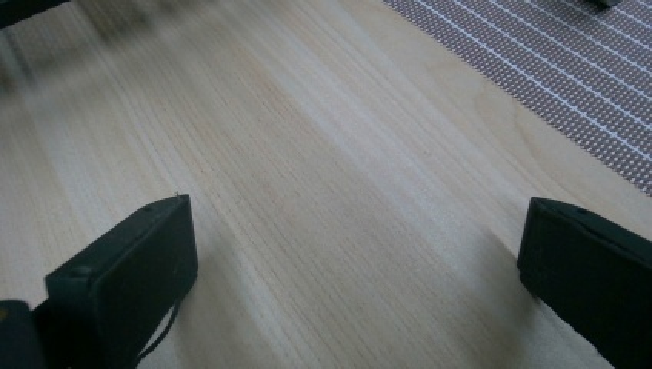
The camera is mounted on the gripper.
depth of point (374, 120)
146 mm
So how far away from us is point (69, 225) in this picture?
126 mm
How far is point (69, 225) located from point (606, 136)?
223 mm
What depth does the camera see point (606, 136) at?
143 mm
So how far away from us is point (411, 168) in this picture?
135 mm
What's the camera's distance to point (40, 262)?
121 mm
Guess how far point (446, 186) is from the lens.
131 mm
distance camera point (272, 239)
122 mm
